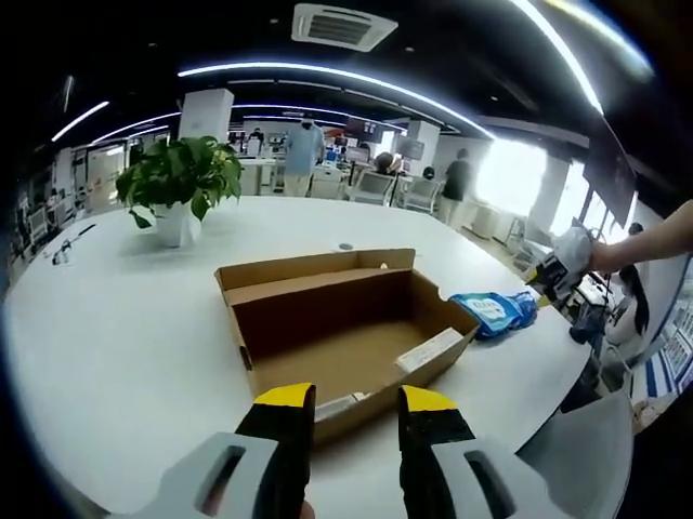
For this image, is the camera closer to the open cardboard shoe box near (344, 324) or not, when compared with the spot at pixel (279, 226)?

yes

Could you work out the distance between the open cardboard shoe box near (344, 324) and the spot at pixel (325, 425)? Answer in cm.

Somewhere around 19.3 centimetres.

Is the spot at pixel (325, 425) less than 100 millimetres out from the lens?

no

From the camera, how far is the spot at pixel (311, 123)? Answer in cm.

Around 212.8 centimetres.

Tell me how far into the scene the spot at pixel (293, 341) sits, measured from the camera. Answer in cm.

The depth is 30.8 centimetres.

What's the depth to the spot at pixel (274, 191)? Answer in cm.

Approximately 273.9 centimetres.

